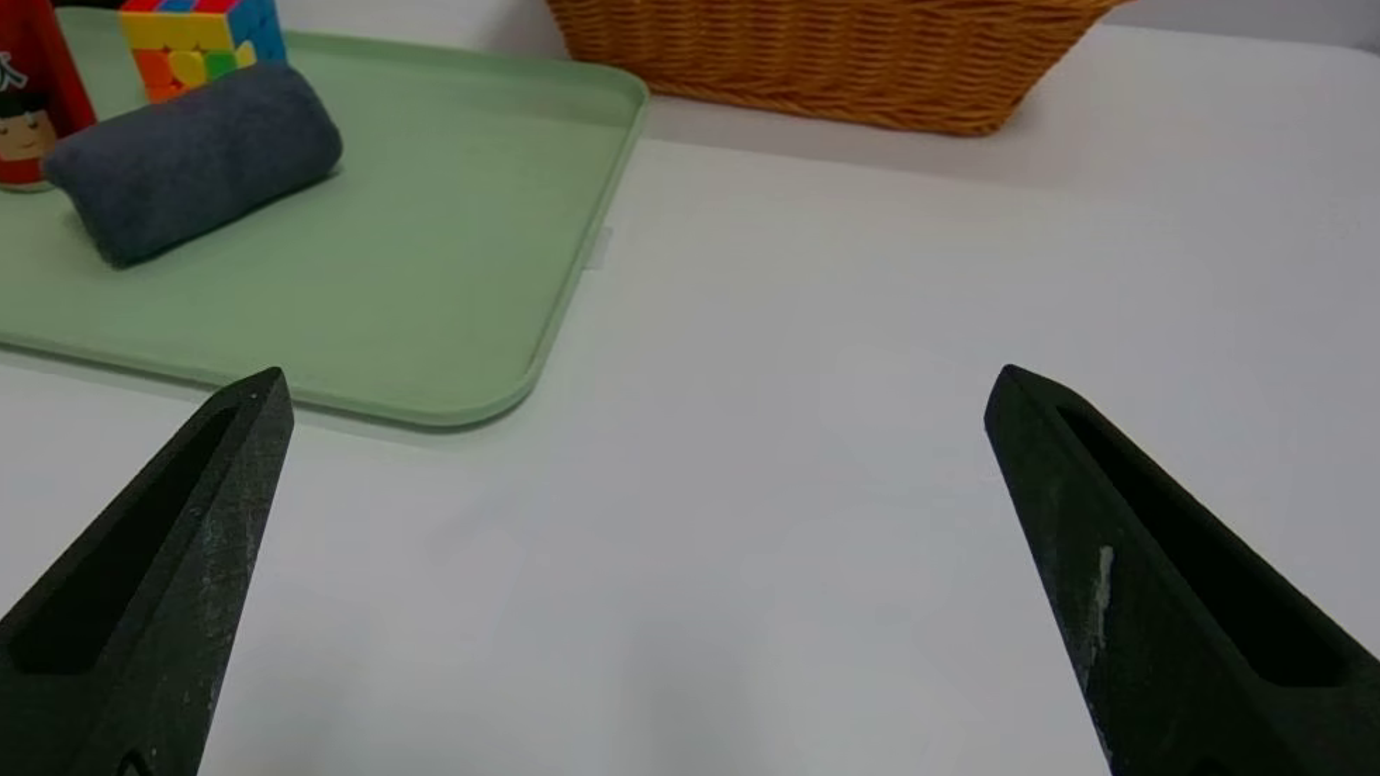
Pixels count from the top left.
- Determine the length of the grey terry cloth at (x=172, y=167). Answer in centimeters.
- ~11.2 cm
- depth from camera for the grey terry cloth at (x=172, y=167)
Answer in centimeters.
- ~36.9 cm
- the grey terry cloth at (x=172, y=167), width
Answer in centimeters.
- ~5.3 cm
